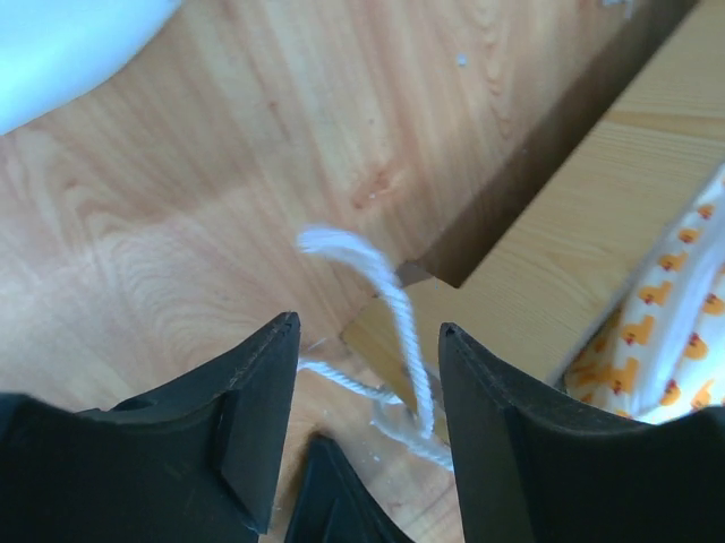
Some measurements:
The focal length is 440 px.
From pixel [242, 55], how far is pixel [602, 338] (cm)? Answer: Somewhere around 19.3cm.
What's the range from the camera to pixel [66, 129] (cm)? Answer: Depth: 14.8cm.
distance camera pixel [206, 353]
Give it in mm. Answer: It's roughly 214mm from the lens.
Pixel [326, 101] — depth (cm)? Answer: Approximately 19.8cm.
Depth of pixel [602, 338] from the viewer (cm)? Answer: It's roughly 19.7cm from the lens.
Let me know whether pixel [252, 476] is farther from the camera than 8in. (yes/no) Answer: no
